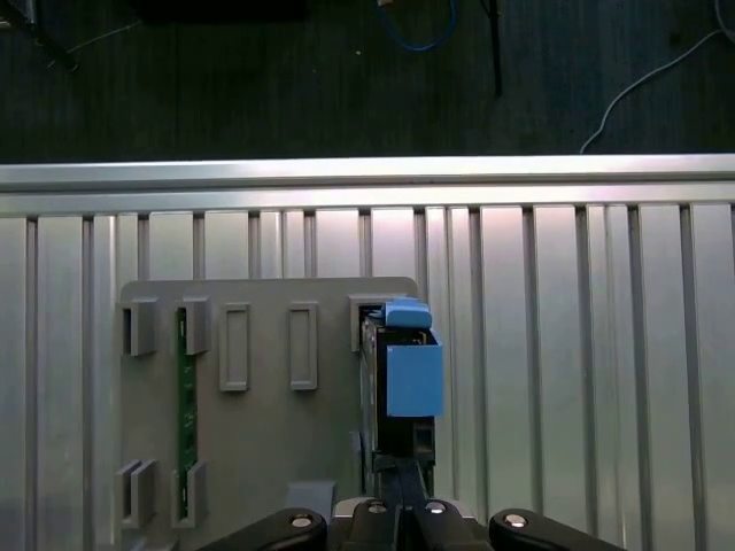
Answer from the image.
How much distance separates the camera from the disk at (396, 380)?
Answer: approximately 16.4 centimeters
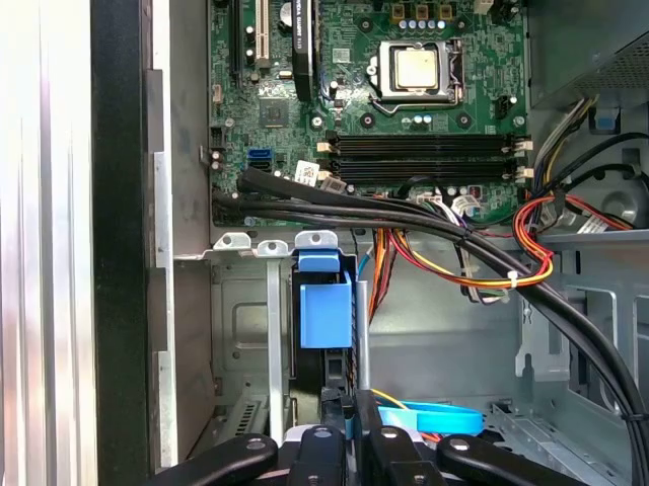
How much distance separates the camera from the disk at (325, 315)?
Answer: approximately 16.2 centimeters
